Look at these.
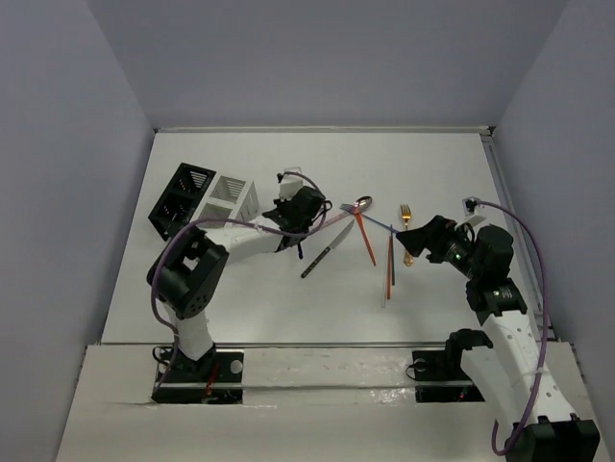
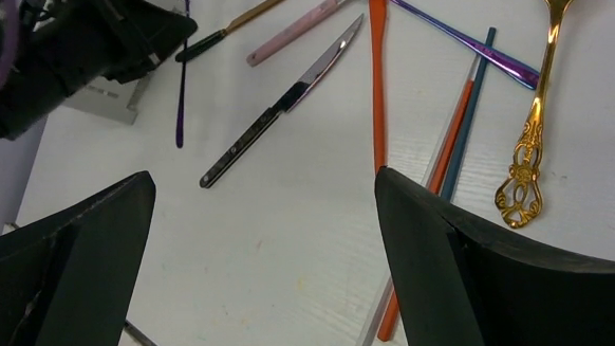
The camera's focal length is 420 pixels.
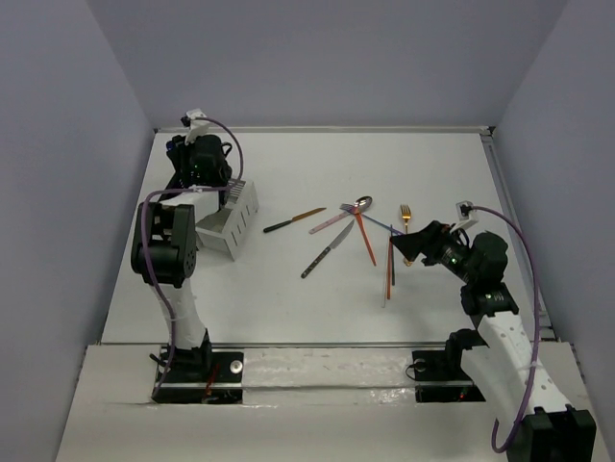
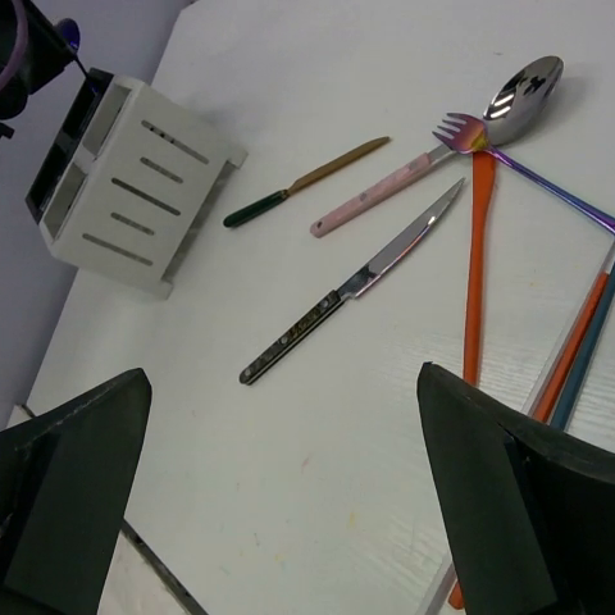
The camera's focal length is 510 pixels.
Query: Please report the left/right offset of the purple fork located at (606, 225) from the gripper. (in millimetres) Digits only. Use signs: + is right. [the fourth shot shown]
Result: +165
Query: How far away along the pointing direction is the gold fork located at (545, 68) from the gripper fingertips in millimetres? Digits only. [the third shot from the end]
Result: 104
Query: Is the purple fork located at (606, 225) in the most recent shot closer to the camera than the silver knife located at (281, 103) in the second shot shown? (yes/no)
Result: yes
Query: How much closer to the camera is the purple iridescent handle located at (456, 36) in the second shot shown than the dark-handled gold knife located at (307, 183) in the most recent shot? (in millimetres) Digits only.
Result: 151
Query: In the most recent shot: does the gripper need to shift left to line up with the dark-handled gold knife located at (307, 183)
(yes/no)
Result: no
